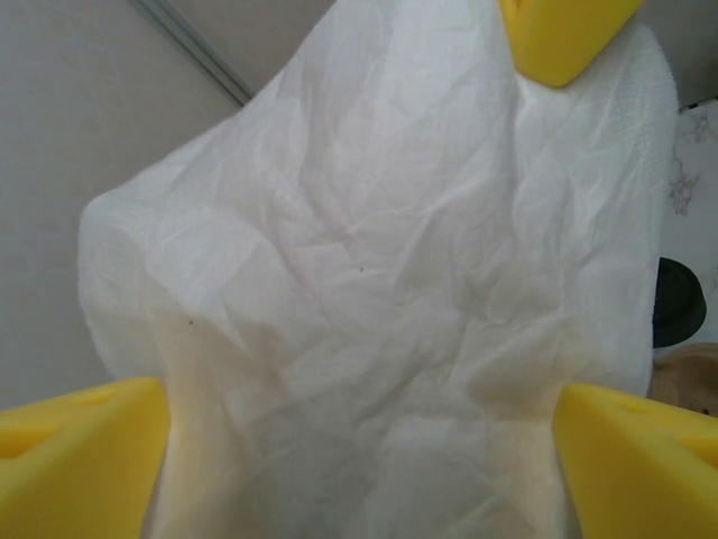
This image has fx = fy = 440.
point [622, 152] camera distance: 0.096 m
measured depth of point [201, 82]: 0.783 m
camera-to-point [199, 490] distance: 0.089 m
less depth (point [117, 78] vs point [534, 128]): point [534, 128]
point [244, 375] depth (from camera): 0.090 m
